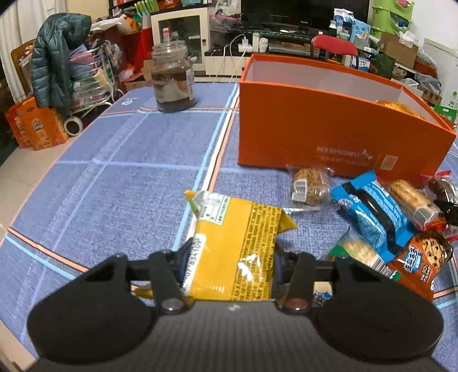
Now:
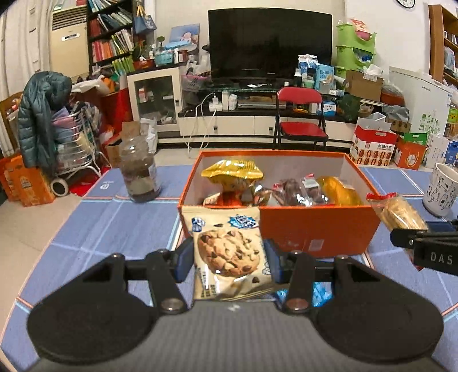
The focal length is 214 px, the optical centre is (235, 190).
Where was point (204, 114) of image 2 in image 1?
[233, 53]
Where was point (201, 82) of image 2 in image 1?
[231, 23]
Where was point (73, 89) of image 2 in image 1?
[92, 28]
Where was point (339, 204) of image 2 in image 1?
hidden
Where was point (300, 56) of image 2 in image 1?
[335, 10]
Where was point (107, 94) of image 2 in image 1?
[129, 33]
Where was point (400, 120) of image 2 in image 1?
[431, 91]
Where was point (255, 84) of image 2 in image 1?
[287, 30]
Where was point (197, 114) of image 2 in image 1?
[226, 54]
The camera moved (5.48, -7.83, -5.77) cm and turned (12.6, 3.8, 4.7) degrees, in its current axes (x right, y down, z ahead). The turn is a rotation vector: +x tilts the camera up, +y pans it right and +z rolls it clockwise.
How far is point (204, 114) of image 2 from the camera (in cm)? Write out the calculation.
Match in image 1: (233, 53)
Lens distortion: too large to triangulate
Depth by eye ≈ 152.1 cm
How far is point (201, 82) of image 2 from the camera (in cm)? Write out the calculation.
Match in image 1: (231, 23)
Lens distortion: too large to triangulate
Depth by eye ≈ 152.6 cm
